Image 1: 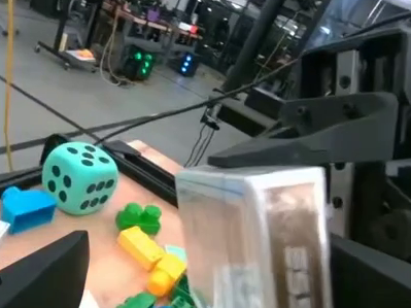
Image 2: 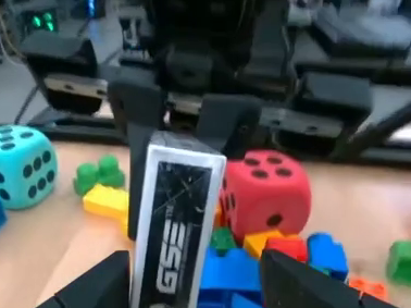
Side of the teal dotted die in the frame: left.
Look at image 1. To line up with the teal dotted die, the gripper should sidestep left.
